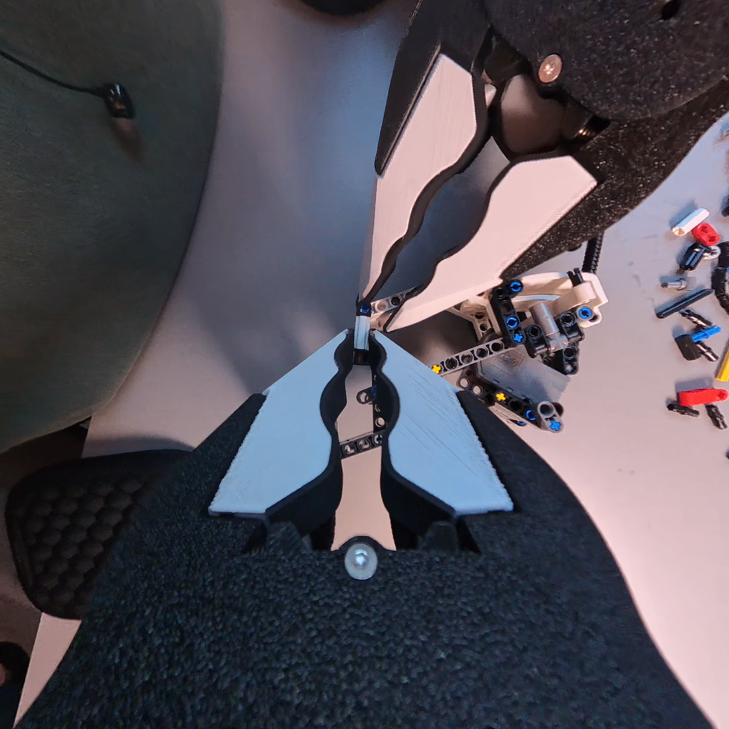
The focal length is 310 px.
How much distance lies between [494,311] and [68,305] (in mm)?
229

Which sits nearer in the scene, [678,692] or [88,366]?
[678,692]

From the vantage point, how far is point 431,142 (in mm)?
112

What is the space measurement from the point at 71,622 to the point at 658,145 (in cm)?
47.5

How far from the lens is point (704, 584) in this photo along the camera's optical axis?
21.3 centimetres

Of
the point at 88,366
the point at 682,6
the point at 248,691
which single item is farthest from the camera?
the point at 88,366

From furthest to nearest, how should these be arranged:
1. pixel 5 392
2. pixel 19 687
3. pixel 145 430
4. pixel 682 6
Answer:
pixel 19 687 → pixel 145 430 → pixel 5 392 → pixel 682 6

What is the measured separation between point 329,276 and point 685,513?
11.61 inches

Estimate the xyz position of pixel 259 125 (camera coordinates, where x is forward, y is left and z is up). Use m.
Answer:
(0.210, 0.072, 0.164)

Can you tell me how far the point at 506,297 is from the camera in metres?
0.149

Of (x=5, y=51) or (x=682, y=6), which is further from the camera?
(x=5, y=51)

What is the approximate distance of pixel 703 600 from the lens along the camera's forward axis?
21.4 cm

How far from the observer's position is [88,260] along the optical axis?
167 mm

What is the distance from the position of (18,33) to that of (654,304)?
0.345 m

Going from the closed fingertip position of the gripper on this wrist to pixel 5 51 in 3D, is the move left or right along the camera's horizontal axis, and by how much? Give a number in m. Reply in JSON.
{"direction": "left", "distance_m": 0.138}

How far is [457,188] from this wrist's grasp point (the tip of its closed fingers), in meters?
0.129

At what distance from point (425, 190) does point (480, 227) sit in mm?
27

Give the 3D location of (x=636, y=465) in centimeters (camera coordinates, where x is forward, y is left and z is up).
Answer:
(20.9, -18.7, -6.9)

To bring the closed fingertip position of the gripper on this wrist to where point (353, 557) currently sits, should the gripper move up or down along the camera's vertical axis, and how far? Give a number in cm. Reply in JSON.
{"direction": "down", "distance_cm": 4.7}

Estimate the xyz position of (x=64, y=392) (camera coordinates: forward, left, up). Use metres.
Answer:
(0.196, 0.192, -0.018)

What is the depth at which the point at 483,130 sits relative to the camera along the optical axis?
0.355 feet

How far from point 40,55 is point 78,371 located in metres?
0.157

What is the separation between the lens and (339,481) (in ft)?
0.264

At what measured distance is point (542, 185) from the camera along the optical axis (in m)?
0.104

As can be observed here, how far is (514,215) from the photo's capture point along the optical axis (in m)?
0.112

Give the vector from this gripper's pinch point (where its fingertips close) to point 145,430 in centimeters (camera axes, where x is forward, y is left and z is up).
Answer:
(8.7, 17.2, -6.6)

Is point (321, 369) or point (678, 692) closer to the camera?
point (678, 692)
